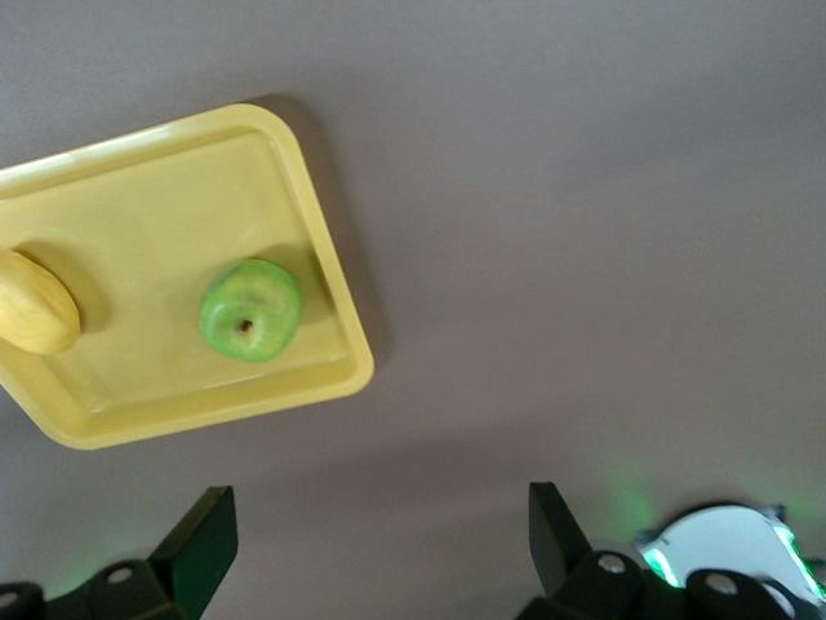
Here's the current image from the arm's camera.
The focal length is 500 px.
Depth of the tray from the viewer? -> 38.9 centimetres
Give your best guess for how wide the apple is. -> 7.2 centimetres
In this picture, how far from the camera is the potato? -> 39.6 centimetres
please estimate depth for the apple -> 37.2 centimetres
